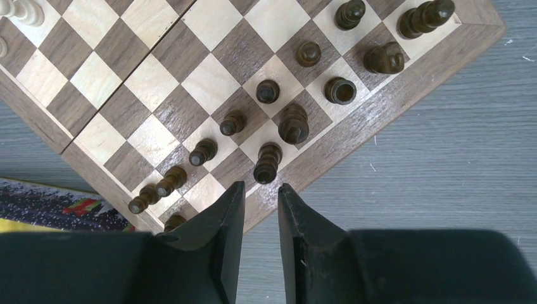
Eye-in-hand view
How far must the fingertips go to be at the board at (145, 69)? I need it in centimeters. 11.7 cm
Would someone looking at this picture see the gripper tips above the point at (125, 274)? yes
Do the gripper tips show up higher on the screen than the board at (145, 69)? no
